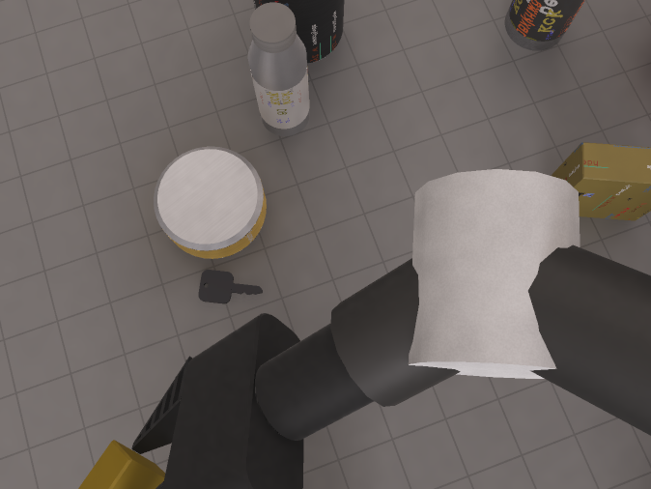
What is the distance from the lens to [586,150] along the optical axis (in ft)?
1.495

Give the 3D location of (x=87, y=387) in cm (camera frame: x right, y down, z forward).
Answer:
(-18.2, 10.9, 49.7)

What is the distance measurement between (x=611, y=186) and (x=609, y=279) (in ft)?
0.804

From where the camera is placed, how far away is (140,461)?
377 mm

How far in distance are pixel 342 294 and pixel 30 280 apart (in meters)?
0.249

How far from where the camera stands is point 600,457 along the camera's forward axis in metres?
0.483

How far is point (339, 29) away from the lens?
0.547 metres

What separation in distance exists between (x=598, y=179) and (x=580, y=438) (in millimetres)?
192

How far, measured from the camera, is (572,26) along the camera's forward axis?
0.575 meters

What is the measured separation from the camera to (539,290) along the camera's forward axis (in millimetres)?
247

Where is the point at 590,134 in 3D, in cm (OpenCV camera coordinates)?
(22.3, -9.2, 54.9)

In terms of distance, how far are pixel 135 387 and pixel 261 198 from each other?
6.80 inches

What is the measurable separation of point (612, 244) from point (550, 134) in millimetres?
104

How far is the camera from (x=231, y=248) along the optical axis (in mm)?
502

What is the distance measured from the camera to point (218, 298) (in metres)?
0.511

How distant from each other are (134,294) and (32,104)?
193mm

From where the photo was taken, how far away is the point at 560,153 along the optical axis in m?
0.544

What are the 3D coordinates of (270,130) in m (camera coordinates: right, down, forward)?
(-0.046, -0.095, 0.547)
